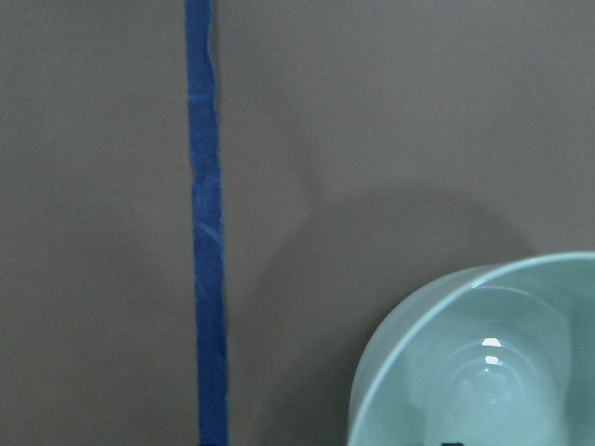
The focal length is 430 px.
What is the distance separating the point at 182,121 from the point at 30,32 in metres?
0.06

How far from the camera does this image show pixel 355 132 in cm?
15.1

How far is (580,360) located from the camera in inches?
6.01

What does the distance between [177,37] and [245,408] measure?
12.9 centimetres

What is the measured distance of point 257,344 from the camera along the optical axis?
5.97 inches

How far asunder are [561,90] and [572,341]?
3.55 inches

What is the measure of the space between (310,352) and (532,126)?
0.11m

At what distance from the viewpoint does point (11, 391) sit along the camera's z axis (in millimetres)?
146

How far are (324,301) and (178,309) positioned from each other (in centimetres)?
5.1

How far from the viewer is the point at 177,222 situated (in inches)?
5.80

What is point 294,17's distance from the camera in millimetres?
147

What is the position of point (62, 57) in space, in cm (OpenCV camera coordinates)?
(-7.7, -5.5, 14.2)

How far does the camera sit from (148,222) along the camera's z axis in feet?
0.48

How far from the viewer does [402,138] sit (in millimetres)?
152

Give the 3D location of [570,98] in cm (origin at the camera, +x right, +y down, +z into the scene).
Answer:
(9.9, -4.6, 15.6)

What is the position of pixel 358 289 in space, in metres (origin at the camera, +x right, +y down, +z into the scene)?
(0.021, 0.023, 0.154)

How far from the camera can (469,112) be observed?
0.504ft

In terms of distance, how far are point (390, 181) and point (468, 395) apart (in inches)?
3.23
